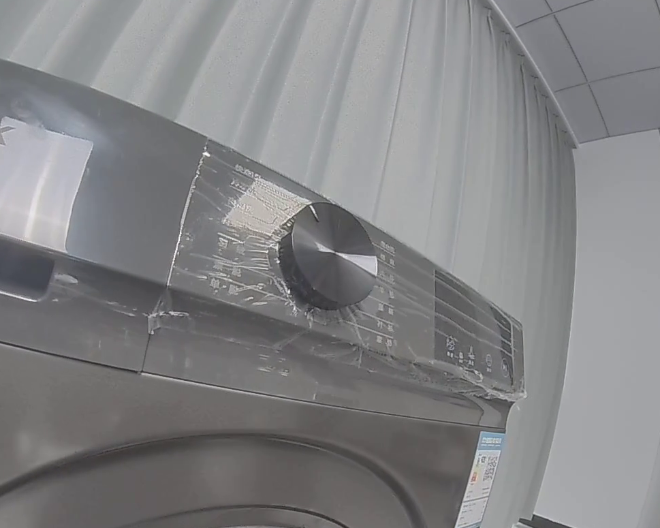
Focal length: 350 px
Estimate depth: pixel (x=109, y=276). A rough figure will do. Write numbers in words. thirteen centimetres
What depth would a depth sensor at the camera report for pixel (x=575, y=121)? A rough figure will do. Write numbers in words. two hundred fifty-five centimetres
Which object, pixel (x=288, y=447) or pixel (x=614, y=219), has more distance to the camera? pixel (x=614, y=219)
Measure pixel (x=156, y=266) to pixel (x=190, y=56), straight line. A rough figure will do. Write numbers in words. seventy-nine centimetres
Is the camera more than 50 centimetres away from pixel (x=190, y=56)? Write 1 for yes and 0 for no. 1
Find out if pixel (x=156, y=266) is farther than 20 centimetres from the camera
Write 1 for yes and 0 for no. 0
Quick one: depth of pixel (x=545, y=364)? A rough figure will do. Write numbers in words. one hundred eighty-six centimetres
